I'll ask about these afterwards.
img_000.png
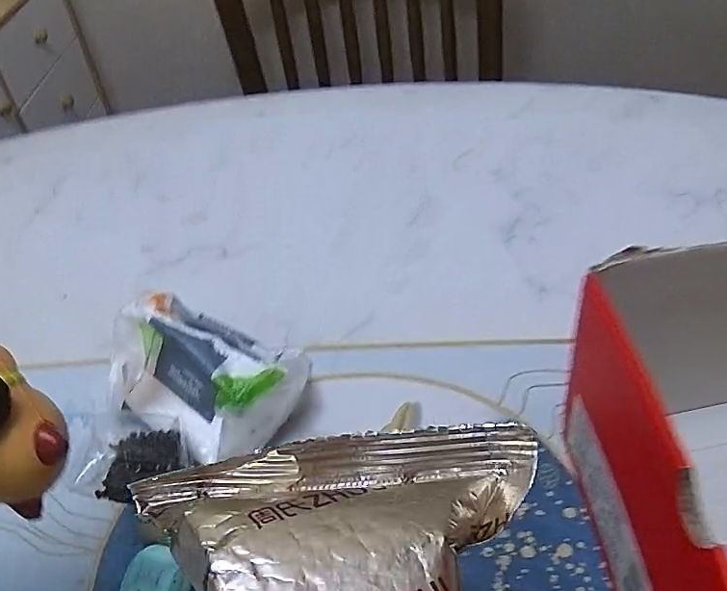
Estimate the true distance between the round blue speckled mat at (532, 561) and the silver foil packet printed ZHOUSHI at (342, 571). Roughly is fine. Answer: 21 cm
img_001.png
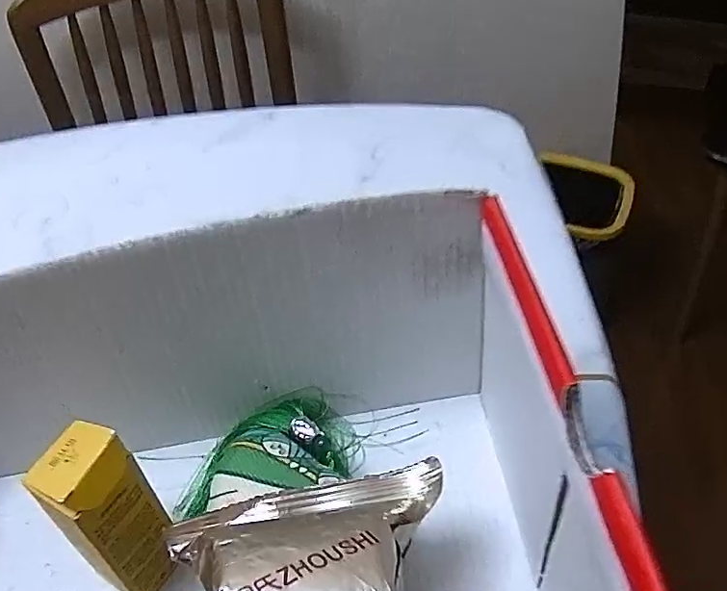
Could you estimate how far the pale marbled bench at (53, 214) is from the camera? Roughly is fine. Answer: 48 cm
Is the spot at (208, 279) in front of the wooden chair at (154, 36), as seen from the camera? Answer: yes
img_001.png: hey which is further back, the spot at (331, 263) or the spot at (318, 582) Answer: the spot at (331, 263)
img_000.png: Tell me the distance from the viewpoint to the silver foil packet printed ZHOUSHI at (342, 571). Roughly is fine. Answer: 12 cm
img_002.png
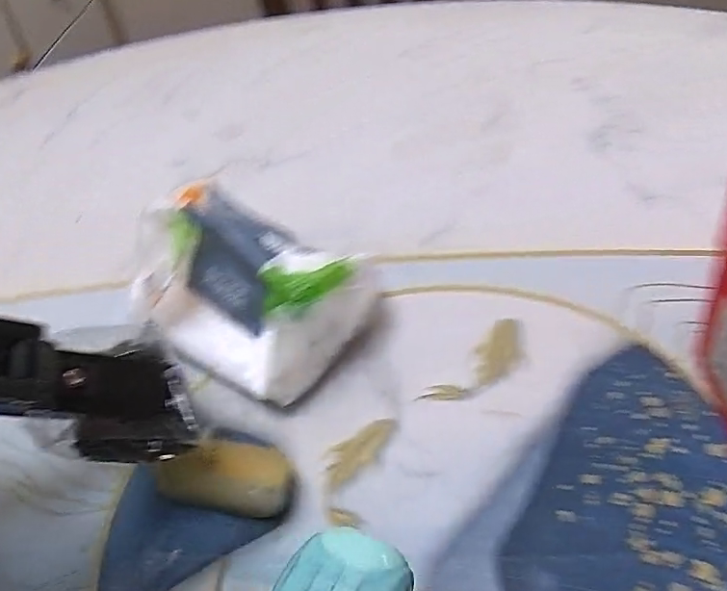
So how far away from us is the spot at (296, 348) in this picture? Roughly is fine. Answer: 27 cm
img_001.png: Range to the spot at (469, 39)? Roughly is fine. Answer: 120 cm
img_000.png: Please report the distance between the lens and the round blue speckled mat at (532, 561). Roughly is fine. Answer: 30 cm
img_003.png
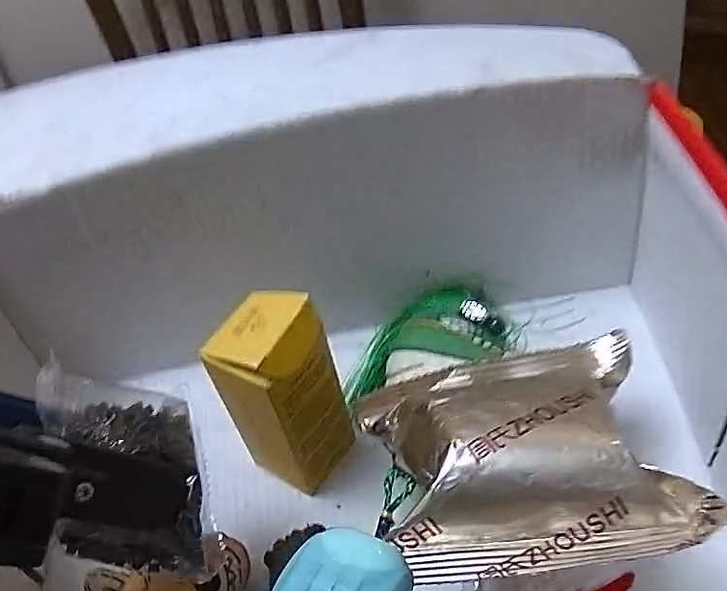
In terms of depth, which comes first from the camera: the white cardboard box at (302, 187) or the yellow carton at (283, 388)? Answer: the yellow carton
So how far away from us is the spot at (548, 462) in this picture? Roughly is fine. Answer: 18 cm
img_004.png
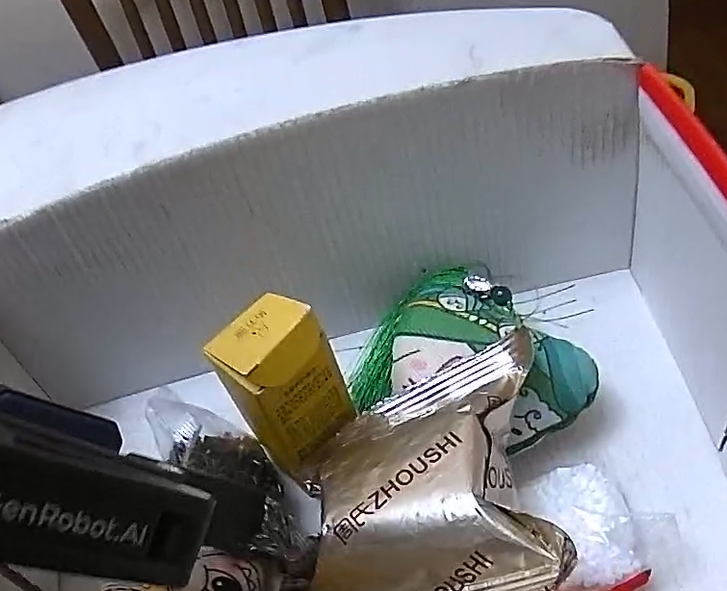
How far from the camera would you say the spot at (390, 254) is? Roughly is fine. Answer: 29 cm
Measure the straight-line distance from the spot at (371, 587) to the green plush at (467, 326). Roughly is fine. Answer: 10 cm
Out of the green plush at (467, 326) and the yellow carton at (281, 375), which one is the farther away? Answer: the green plush
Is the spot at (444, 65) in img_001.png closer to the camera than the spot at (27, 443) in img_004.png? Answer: no
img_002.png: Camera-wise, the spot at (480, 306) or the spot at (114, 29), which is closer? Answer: the spot at (480, 306)
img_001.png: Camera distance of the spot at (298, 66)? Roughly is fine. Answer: 124 cm
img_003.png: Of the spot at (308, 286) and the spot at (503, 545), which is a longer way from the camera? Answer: the spot at (308, 286)
